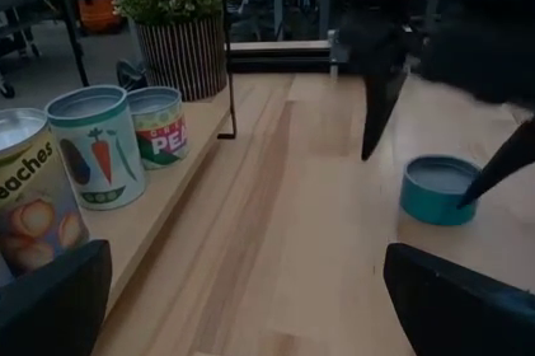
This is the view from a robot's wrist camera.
- What's the fingertip-to-target distance if the target is the short teal can? Tell me briefly.
- Around 28.5 cm to the short teal can.
